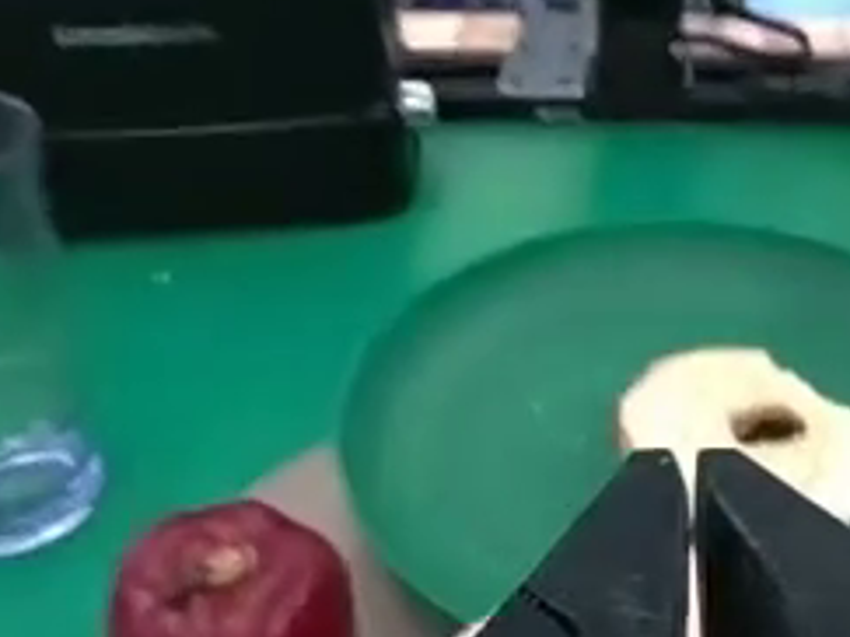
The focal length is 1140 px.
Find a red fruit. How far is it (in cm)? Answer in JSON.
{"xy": [232, 589], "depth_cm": 29.0}
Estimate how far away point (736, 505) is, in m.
0.090
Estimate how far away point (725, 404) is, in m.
0.425
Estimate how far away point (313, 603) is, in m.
0.292
